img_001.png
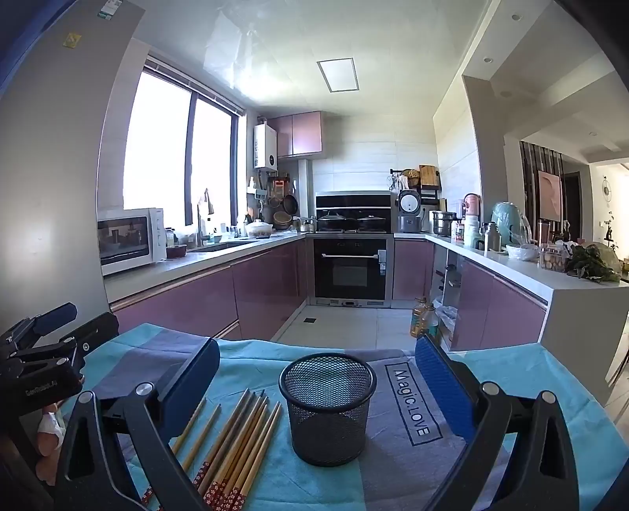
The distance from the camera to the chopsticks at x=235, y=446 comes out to 8.1 inches.
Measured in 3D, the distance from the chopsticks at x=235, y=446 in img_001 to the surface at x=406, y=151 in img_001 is 123.2 inches.
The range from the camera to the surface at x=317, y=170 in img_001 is 113.3 inches.
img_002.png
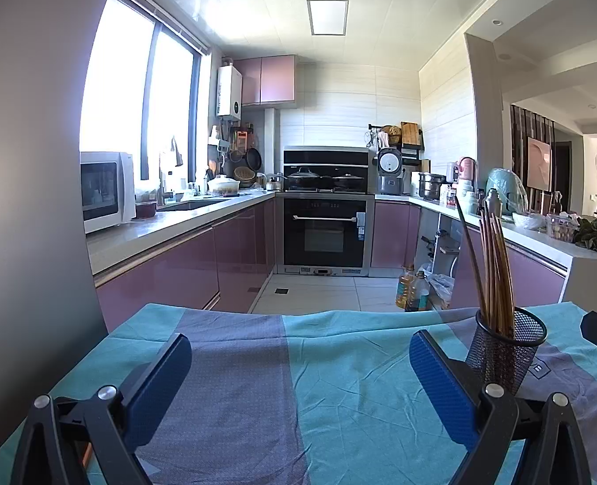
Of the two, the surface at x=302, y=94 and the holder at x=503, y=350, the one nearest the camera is the holder at x=503, y=350.
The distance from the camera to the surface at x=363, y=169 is 106.4 inches.
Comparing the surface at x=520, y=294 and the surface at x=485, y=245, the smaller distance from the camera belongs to the surface at x=485, y=245.
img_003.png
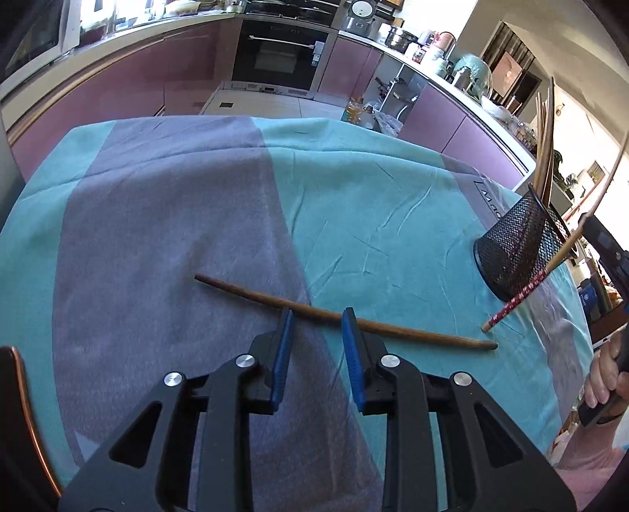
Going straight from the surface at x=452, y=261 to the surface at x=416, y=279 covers 2.2 inches.
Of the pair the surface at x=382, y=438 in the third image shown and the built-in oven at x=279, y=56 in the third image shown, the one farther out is the built-in oven at x=279, y=56 in the third image shown.
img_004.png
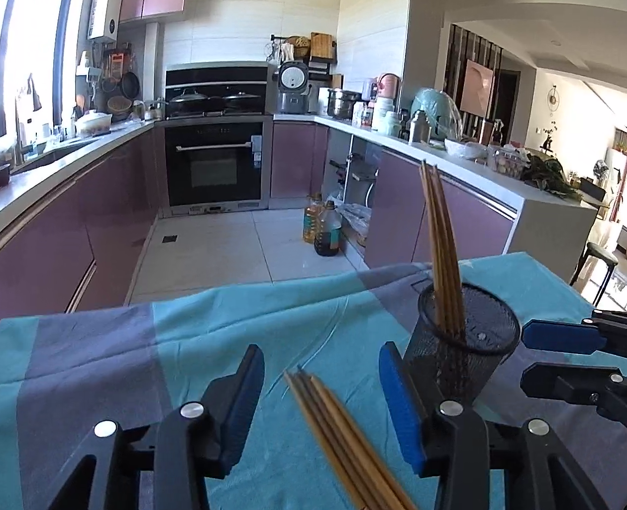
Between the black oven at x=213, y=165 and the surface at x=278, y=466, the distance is 91.8 inches.
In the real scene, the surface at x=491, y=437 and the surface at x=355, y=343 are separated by 9.4 inches, point to point.
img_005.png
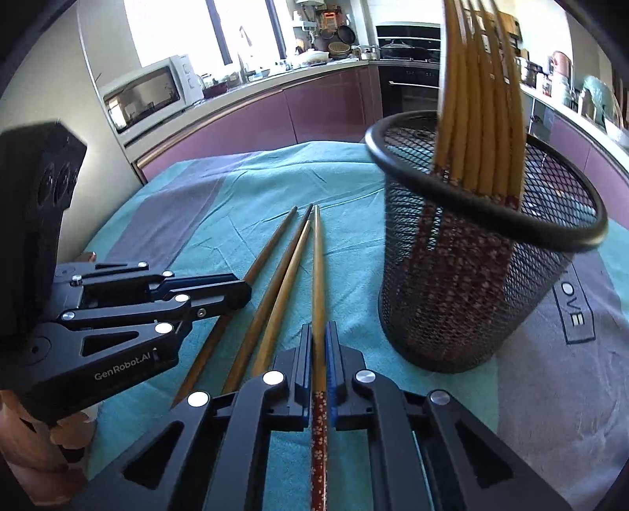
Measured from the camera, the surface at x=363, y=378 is 3.0 inches away.
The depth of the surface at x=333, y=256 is 6.5 inches.
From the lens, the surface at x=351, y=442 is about 3.5 inches away.
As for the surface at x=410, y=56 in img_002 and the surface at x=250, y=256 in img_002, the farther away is the surface at x=410, y=56 in img_002.
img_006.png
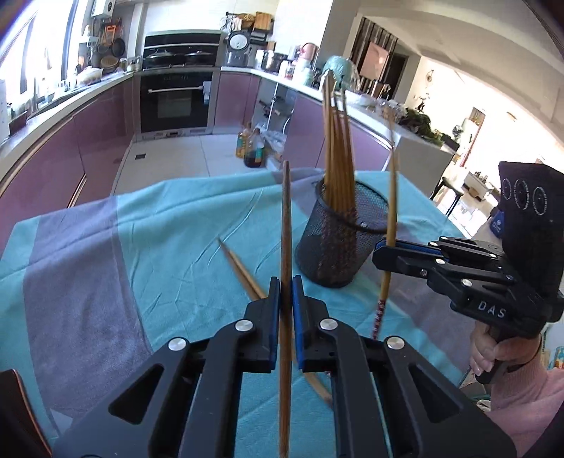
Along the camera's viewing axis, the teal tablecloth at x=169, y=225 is 9.1 inches out.
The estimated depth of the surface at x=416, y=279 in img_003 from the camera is 6.7 inches.
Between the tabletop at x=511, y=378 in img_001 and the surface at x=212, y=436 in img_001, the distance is 17.3 inches.
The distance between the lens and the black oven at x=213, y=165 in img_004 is 87.4 inches.
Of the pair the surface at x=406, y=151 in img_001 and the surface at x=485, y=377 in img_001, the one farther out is the surface at x=406, y=151 in img_001.
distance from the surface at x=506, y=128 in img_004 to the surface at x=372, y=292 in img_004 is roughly 185.0 inches
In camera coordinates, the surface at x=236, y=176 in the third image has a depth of 6.4 inches.
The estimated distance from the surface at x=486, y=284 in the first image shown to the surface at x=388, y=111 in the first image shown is 97.9 inches.
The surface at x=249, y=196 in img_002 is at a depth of 77.6 inches.
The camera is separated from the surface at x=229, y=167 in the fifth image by 11.5 inches.
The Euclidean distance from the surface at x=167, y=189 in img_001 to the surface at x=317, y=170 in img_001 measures 75.7 inches.
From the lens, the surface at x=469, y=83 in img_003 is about 35.9 inches away.
